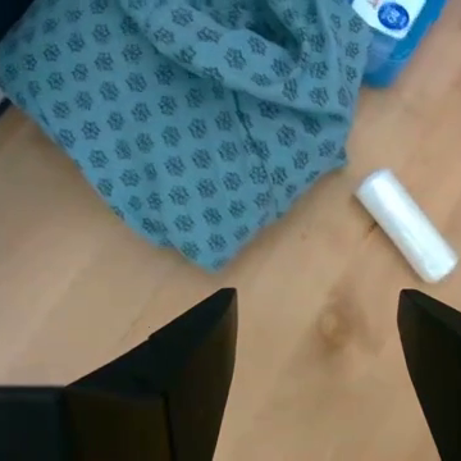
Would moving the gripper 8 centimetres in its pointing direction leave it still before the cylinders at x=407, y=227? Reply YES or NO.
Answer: YES
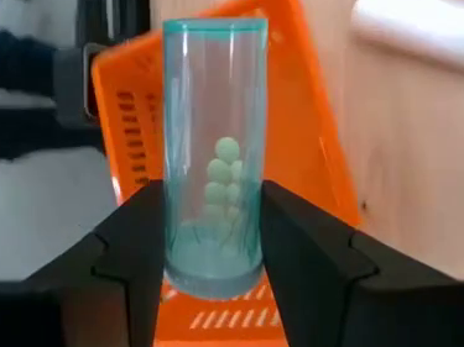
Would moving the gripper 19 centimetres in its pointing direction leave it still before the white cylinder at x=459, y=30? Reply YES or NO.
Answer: NO
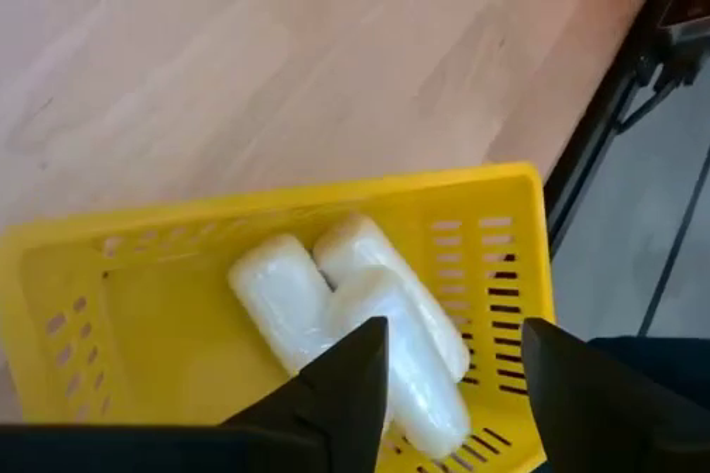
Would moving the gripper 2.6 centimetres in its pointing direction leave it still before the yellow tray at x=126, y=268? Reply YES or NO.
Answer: YES
